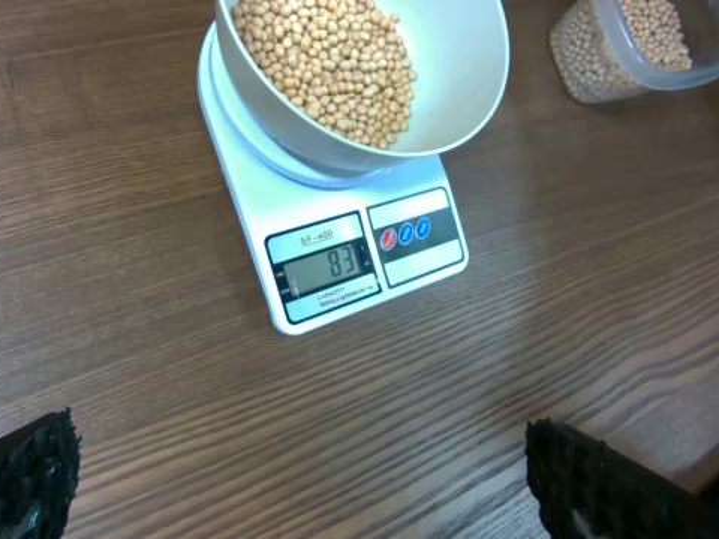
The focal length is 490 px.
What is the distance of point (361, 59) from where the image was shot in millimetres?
295

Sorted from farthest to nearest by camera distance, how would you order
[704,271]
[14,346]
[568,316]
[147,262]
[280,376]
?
[704,271] > [568,316] > [280,376] > [147,262] > [14,346]

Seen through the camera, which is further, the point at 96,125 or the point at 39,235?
the point at 96,125

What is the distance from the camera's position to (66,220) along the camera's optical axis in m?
0.257

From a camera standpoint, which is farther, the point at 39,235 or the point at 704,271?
the point at 704,271

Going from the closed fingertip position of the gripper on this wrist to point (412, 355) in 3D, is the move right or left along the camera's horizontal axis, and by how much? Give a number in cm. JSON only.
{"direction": "right", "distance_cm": 4.5}

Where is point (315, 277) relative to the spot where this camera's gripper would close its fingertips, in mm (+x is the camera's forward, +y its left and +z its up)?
(201, 18, 29)

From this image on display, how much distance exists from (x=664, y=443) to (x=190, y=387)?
0.393 meters

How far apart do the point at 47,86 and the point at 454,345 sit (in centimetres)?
30.8

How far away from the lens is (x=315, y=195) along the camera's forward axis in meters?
0.299

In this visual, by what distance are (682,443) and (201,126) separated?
1.528 ft

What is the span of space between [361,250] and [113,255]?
149mm

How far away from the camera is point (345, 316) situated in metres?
0.319

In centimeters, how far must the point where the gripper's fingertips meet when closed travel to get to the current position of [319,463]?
21.7

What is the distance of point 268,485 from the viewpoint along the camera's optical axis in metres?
0.278

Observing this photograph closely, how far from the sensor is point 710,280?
1.619 feet

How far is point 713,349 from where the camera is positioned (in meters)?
0.478

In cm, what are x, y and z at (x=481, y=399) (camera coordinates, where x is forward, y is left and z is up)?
(35.4, -8.6, -9.2)

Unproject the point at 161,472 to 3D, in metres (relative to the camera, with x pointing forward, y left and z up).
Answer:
(0.254, 0.108, -0.111)

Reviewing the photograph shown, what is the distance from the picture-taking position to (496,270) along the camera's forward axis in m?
0.381

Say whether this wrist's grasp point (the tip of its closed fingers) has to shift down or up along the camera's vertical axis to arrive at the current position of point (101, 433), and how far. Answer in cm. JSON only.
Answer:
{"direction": "down", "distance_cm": 5.3}

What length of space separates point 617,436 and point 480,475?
14.0 centimetres

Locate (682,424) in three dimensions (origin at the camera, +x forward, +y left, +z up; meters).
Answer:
(0.442, -0.277, -0.134)

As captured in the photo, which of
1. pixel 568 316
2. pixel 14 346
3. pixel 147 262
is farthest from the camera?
pixel 568 316

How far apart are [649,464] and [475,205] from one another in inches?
10.15

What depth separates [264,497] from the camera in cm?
27.6

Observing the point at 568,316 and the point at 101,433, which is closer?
the point at 101,433
